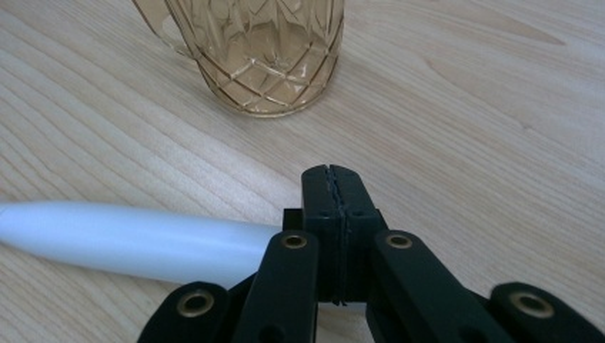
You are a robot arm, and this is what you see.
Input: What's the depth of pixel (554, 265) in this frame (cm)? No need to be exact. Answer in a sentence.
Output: It's roughly 12 centimeters from the lens.
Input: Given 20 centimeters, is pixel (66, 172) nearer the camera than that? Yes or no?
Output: Yes.
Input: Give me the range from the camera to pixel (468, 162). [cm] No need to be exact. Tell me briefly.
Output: Maybe 14 centimeters.
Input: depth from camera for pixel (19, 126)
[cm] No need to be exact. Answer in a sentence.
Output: It's 16 centimeters away.
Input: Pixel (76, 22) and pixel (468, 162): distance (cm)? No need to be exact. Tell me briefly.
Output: Roughly 24 centimeters.
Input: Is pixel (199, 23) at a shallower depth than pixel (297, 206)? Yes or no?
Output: Yes.
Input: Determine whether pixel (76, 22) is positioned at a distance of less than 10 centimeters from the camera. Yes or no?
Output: No.
